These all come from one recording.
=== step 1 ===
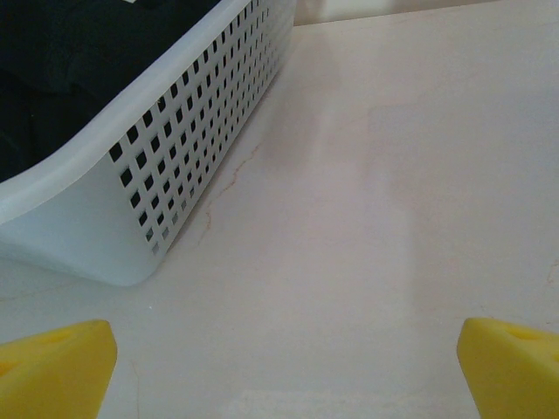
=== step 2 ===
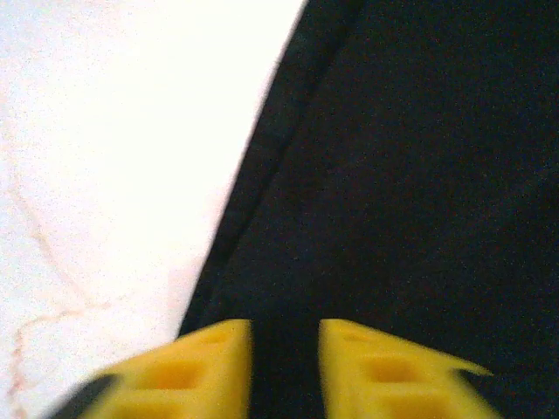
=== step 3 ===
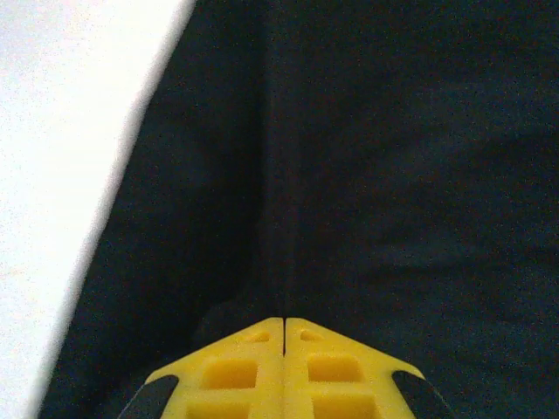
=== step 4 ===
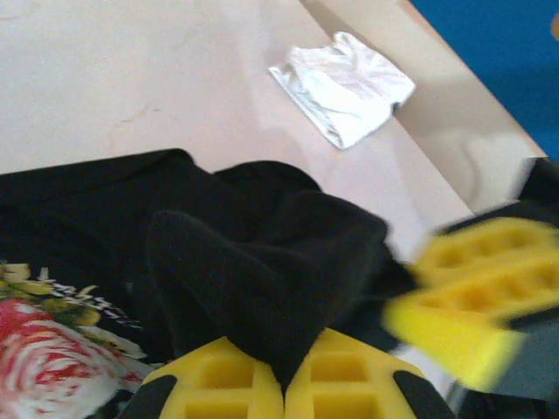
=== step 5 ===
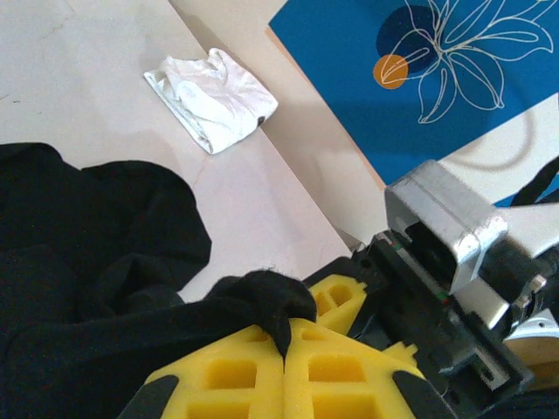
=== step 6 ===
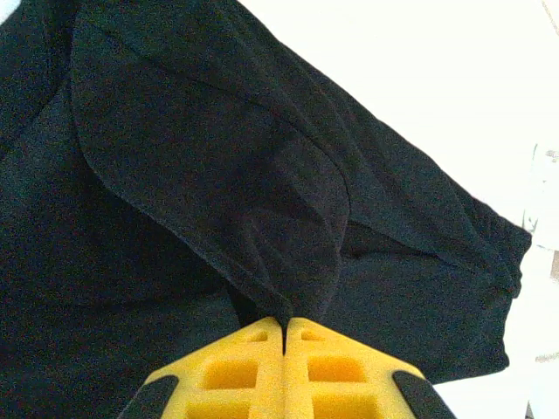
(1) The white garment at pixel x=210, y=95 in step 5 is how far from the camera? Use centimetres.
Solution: 54.7cm
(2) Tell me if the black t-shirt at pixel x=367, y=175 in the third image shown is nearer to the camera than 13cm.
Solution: No
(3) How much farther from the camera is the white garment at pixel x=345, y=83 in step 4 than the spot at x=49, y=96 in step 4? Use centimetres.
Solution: 15.0cm
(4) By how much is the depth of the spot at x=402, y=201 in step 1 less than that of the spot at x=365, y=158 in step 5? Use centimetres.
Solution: 50.5cm
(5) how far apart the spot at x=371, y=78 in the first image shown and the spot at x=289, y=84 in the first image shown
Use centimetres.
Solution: 7.2cm
